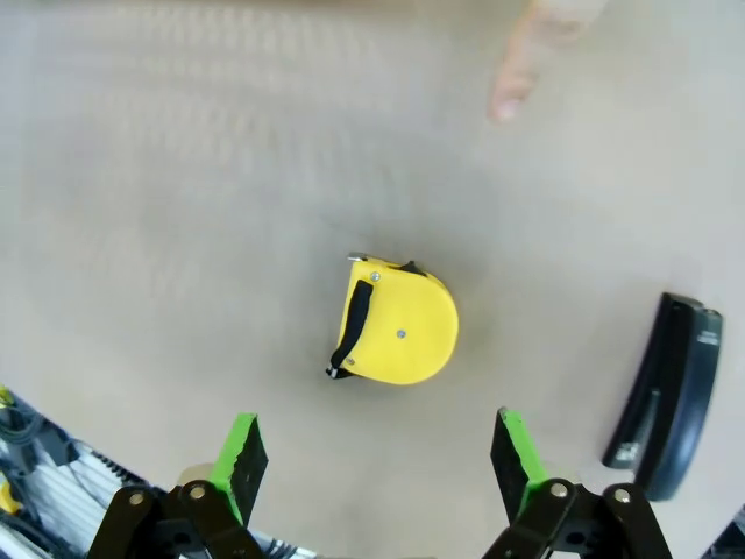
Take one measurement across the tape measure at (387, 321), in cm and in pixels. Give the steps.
Actual size ≈ 5.6 cm
Edge pixels: (342, 315), (458, 331)
Size in pixels = √((458 − 342)² + (331 − 315)²) = 117 px
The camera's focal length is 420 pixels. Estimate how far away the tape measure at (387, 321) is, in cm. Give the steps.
Depth = focal length × actual size / size in pixels = 420 × 5.6 / 117 = 20.1 cm
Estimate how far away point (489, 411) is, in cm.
23.2
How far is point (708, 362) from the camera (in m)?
0.175
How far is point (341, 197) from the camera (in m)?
0.211
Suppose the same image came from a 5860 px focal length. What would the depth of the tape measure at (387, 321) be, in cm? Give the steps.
Depth = focal length × actual size / size in pixels = 5860 × 5.6 / 117 = 280.5 cm
